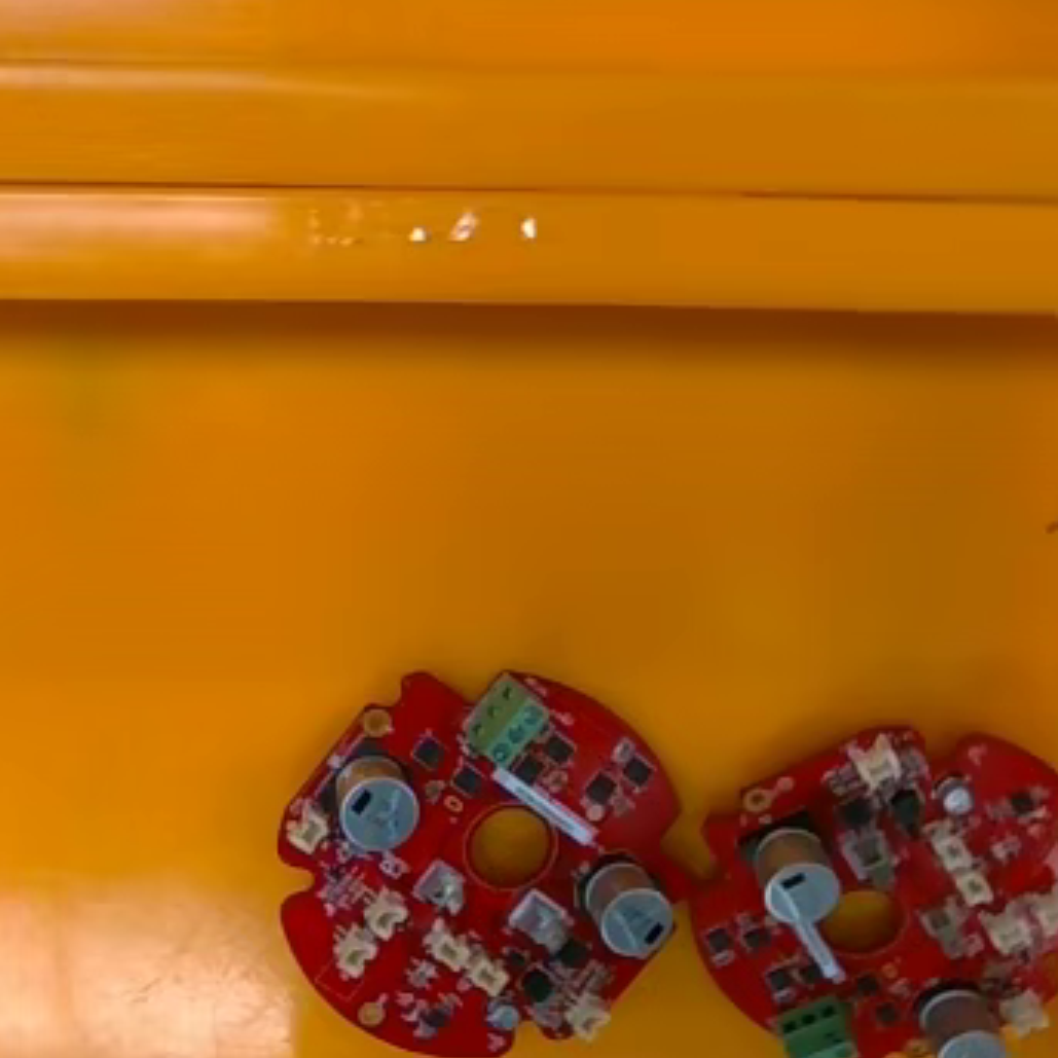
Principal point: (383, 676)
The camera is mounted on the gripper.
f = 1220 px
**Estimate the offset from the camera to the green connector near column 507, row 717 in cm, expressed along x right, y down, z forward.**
(2.6, 0.9, 25.8)

